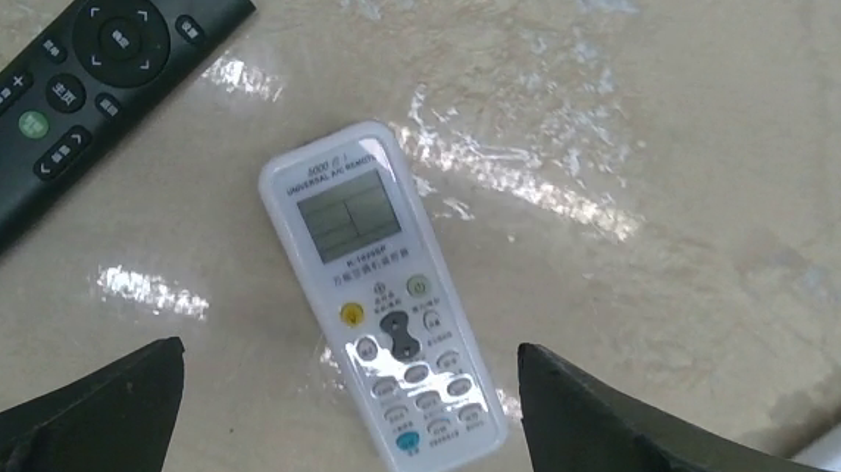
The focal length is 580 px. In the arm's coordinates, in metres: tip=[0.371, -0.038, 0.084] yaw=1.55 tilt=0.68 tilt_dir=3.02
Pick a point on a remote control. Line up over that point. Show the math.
Remote control: at (166, 5)
Spot straight below the gripper: (342, 307)
Error right in the image ~ -0.055 m
Error up in the image ~ 0.099 m
Image right, in the arm's axes = (cos(yaw), sin(yaw)) = (cos(1.55), sin(1.55)) = (0.021, 1.000)
Image up, in the arm's axes = (-sin(yaw), cos(yaw)) = (-1.000, 0.021)
Move = error right * image right + error up * image up = -0.055 * (0.021, 1.000) + 0.099 * (-1.000, 0.021) = (-0.100, -0.053) m
New position = tip + move = (0.371, -0.038) + (-0.100, -0.053) = (0.271, -0.091) m
Distance to move = sqrt((-0.100)**2 + (-0.053)**2) = 0.113 m
Lined up to begin with (within 0.02 m)? 0.113 >= 0.02, so no
